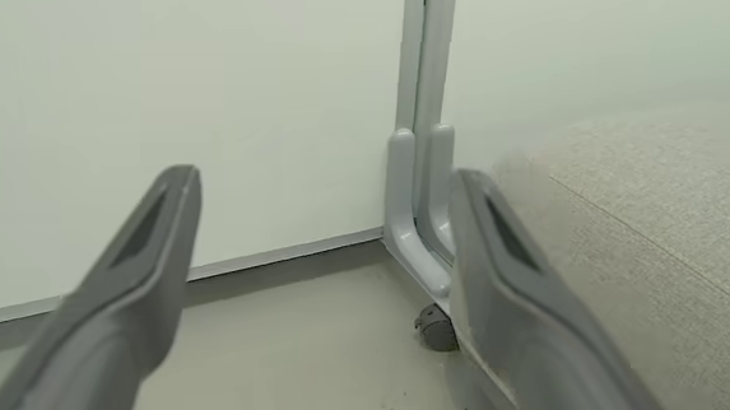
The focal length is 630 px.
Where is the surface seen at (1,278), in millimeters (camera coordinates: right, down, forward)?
(-427, 88, 709)

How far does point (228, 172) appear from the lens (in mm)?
782

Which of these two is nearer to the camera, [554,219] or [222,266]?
[554,219]

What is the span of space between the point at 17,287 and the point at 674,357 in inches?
26.85

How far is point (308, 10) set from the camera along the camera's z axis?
0.73 metres

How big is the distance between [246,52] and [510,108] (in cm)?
42.2

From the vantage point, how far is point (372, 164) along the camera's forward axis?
880 mm

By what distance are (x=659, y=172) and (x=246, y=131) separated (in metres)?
0.46

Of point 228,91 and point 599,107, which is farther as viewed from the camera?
point 599,107

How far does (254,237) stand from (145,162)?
0.19 metres

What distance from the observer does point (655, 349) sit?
46.3 cm

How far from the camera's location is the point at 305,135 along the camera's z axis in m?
0.81

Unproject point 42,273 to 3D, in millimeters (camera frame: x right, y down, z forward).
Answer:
(-388, 83, 730)

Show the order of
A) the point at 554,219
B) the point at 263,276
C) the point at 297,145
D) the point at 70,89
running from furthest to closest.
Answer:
the point at 263,276
the point at 297,145
the point at 70,89
the point at 554,219

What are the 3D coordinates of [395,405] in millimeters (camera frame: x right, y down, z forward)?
(36, 233, 756)

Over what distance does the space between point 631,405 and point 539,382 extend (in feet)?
0.04

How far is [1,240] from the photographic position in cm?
68.7

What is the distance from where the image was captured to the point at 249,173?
2.612 feet

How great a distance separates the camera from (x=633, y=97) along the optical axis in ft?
3.44

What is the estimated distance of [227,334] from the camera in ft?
2.74

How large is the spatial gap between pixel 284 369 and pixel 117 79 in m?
0.41

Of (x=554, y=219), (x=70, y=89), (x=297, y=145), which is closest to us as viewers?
(x=554, y=219)
